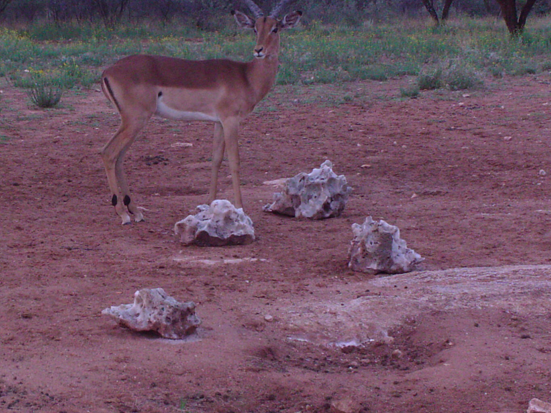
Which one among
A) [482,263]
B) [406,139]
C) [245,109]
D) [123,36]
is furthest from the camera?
[123,36]

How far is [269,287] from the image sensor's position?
6.98 metres

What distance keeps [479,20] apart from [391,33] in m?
7.80

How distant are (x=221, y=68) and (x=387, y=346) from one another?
4.25 meters

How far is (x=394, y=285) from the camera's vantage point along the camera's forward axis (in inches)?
269

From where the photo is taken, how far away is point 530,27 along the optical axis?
34765mm

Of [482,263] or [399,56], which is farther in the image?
[399,56]

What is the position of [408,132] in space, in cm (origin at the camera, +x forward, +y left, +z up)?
(1330, -166, 94)

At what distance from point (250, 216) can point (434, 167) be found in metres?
2.78

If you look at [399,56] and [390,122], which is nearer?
[390,122]

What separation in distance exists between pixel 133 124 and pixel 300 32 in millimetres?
24265

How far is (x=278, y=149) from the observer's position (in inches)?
488

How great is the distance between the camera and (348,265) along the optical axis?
7.48 m

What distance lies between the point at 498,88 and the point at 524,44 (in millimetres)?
7085

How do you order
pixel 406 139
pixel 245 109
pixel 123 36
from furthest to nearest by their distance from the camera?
pixel 123 36 → pixel 406 139 → pixel 245 109

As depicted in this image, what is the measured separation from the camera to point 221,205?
26.8ft

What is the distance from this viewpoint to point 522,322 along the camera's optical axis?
6.18 meters

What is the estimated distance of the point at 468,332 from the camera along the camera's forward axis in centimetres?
599

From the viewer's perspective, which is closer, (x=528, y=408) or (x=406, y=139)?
(x=528, y=408)

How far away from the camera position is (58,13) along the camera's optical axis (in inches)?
1584

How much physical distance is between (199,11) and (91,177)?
3316cm

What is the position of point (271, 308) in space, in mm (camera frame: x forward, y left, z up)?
(6445, 30, -642)

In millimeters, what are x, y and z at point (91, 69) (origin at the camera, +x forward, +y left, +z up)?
(19239, 3490, 2601)
